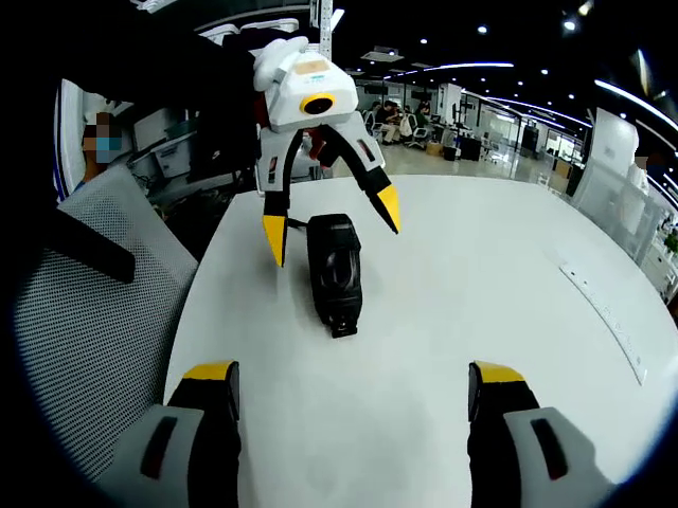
what depth is the spot at 303,362 at About 179 millimetres.
does the spot at 456,159 sit closer to the lens than the spot at 304,324 does Nope.
Range to the spot at 290,295? About 241 millimetres.
How far into the scene is the spot at 461,265, counting from the camera? About 278 millimetres.
How far is the spot at 375,157 from me, looking through this camera? About 196 millimetres.
Based on this photo, what's the distance between the spot at 375,157 and the spot at 303,362? About 198 millimetres.
Estimate how far from the lens the spot at 236,295 is. About 240 millimetres.
